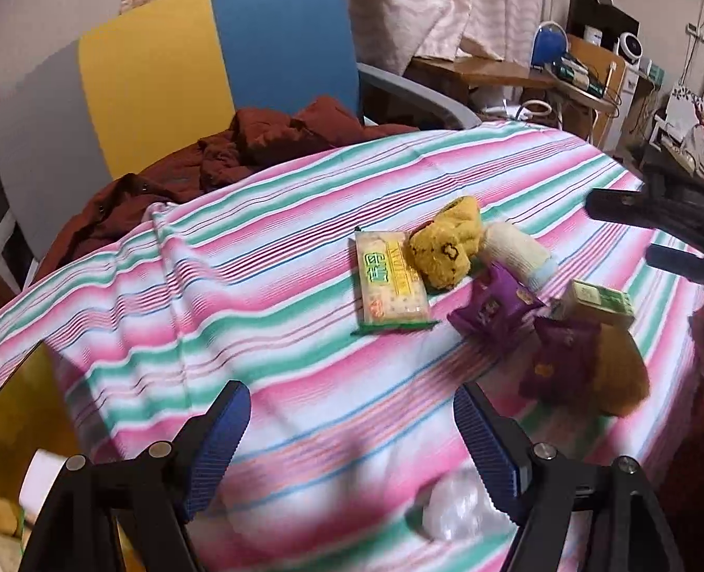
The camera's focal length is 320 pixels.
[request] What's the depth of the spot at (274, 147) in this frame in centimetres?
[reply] 48.3 cm
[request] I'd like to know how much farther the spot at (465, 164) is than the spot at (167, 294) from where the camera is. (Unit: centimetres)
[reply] 13.6 cm
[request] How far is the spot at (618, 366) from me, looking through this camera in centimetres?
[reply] 16.7 cm
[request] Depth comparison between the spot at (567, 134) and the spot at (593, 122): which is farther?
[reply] the spot at (593, 122)
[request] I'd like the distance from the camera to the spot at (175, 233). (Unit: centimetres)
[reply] 28.8 cm
